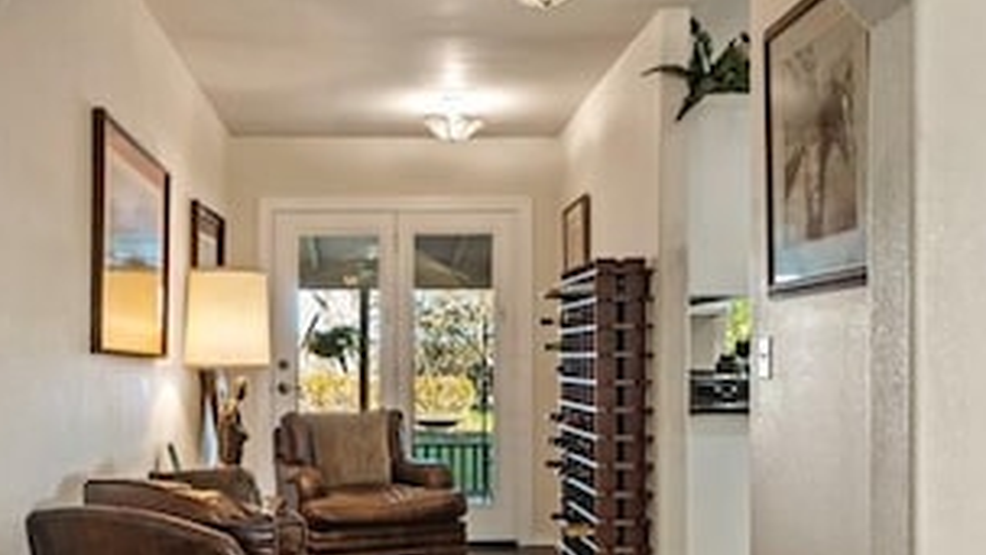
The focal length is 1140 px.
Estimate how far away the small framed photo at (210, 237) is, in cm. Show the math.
Edges: (200, 199), (200, 267)
True span ≈ 36.2 cm
Span in pixels = 267 - 199 = 68 px
Depth = focal length × true span / span in pixels = 1140 × 36.2 / 68 = 606.9 cm
